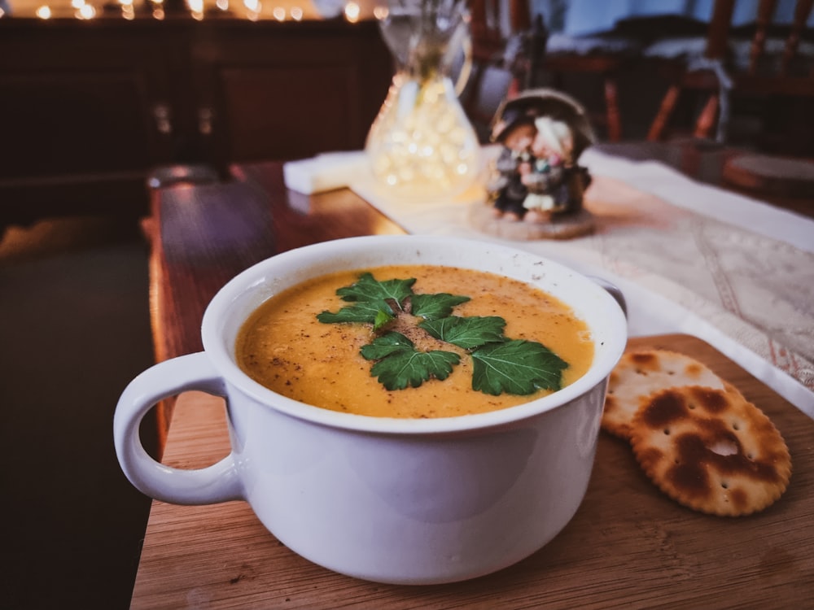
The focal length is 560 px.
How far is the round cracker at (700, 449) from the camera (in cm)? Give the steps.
Opposite edges: (632, 449), (789, 449)
Physical span ~ 5.3 cm
Span in the image = 789 - 632 = 157 px
Depth = focal length * physical span / span in the image = 560 * 5.3 / 157 = 18.9 cm
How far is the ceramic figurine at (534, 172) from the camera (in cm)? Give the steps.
Opposite edges: (541, 87), (541, 239)
Physical span ~ 10.9 cm
Span in the image = 239 - 87 = 152 px
Depth = focal length * physical span / span in the image = 560 * 10.9 / 152 = 40.2 cm
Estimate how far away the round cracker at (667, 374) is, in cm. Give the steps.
Opposite edges: (602, 425), (712, 370)
Physical span ~ 5.1 cm
Span in the image = sqrt((712 - 602)**2 + (425 - 370)**2) = 123 px
Depth = focal length * physical span / span in the image = 560 * 5.1 / 123 = 23.2 cm
